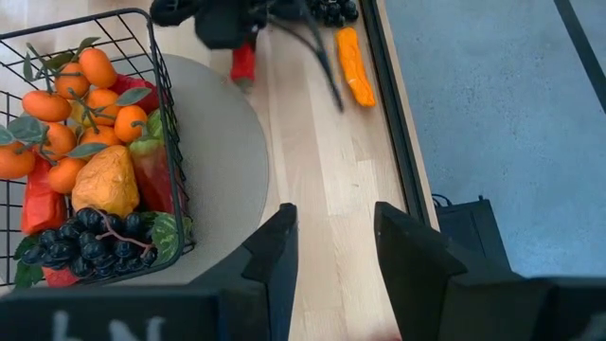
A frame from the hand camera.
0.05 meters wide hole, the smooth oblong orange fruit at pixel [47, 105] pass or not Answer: Yes.
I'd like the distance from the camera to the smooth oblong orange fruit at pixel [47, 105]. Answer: 0.349 meters.
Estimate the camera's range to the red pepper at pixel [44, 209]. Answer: 0.336 meters.
